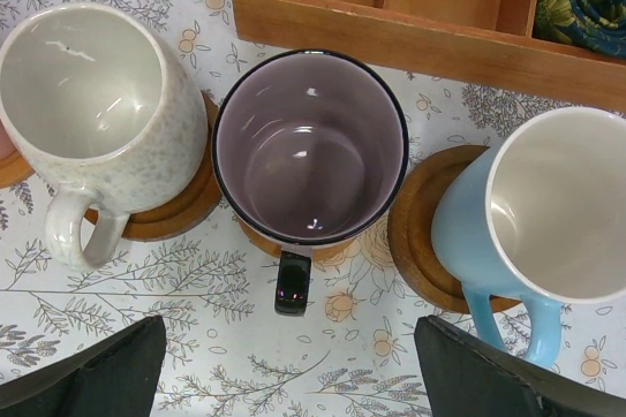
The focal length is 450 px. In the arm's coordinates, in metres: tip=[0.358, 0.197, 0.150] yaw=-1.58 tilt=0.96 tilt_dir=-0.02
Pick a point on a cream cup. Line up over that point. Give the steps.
Cream cup: at (93, 88)
Spot straight below the gripper: (290, 321)
Offset right in the picture: about -0.110 m
Offset up in the picture: about 0.130 m
Picture right, in the arm's axes = (cos(yaw), sin(yaw)) = (cos(-1.58), sin(-1.58)) = (-0.009, -1.000)
Picture up, in the arm's axes = (-sin(yaw), cos(yaw)) = (1.000, -0.009)
Move = offset right * picture right + offset up * picture up = -0.110 * (-0.009, -1.000) + 0.130 * (1.000, -0.009) = (0.131, 0.109) m
Target = tip + move = (0.358, 0.197) + (0.131, 0.109) = (0.489, 0.306) m
Distance to move = sqrt(0.131^2 + 0.109^2) = 0.170 m
Lined up before moving (within 0.02 m)? 0.170 >= 0.02, so no
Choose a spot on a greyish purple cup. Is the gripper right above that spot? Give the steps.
Greyish purple cup: at (309, 146)
Spot straight below the gripper: (290, 321)
Offset right in the picture: about 0.013 m
Offset up in the picture: about 0.107 m
Picture right, in the arm's axes = (cos(yaw), sin(yaw)) = (cos(-1.58), sin(-1.58)) = (-0.009, -1.000)
Picture up, in the arm's axes = (-sin(yaw), cos(yaw)) = (1.000, -0.009)
Move = offset right * picture right + offset up * picture up = 0.013 * (-0.009, -1.000) + 0.107 * (1.000, -0.009) = (0.107, -0.014) m
Target = tip + move = (0.358, 0.197) + (0.107, -0.014) = (0.465, 0.183) m
Distance to move = sqrt(0.107^2 + (-0.014)^2) = 0.108 m
Lined up (within 0.02 m)? 0.108 >= 0.02, so no
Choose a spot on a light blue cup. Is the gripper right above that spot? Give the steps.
Light blue cup: at (564, 209)
Spot straight below the gripper: (290, 321)
Offset right in the picture: about 0.149 m
Offset up in the picture: about 0.059 m
Picture right, in the arm's axes = (cos(yaw), sin(yaw)) = (cos(-1.58), sin(-1.58)) = (-0.009, -1.000)
Picture up, in the arm's axes = (-sin(yaw), cos(yaw)) = (1.000, -0.009)
Move = offset right * picture right + offset up * picture up = 0.149 * (-0.009, -1.000) + 0.059 * (1.000, -0.009) = (0.058, -0.150) m
Target = tip + move = (0.358, 0.197) + (0.058, -0.150) = (0.416, 0.047) m
Distance to move = sqrt(0.058^2 + (-0.150)^2) = 0.161 m
Lined up (within 0.02 m)? 0.161 >= 0.02, so no
